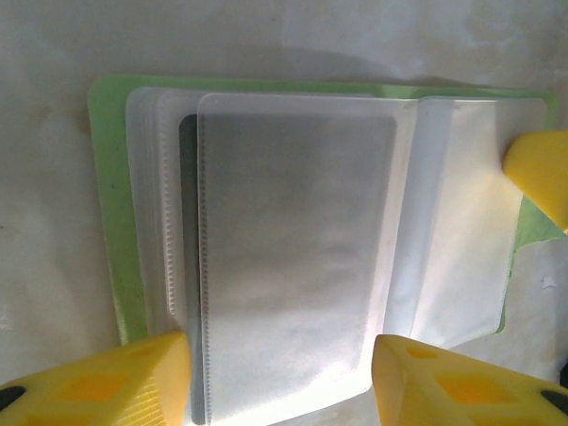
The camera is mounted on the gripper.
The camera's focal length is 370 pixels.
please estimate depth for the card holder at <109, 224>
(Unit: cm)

Around 8.5 cm.

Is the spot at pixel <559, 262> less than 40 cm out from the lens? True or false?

True.

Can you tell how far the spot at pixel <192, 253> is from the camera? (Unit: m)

Around 0.088 m.

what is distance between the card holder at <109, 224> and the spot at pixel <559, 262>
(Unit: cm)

Around 20.5 cm.

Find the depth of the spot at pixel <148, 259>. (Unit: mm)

Around 90 mm.

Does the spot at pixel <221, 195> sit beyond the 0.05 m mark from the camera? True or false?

True.

